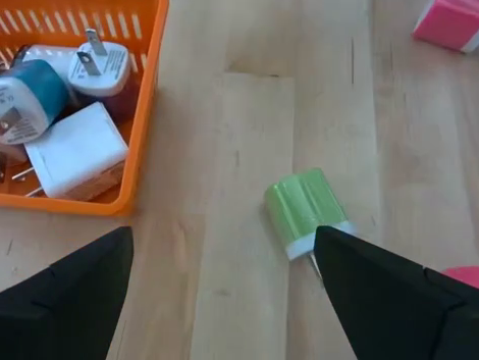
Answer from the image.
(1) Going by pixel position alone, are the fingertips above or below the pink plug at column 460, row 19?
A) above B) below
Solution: B) below
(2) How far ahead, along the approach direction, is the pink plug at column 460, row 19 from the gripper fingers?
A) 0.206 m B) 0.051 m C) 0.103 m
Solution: C) 0.103 m
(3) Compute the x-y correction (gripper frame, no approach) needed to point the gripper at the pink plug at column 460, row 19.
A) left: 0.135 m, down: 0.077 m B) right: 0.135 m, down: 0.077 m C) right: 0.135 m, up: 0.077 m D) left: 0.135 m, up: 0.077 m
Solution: C) right: 0.135 m, up: 0.077 m
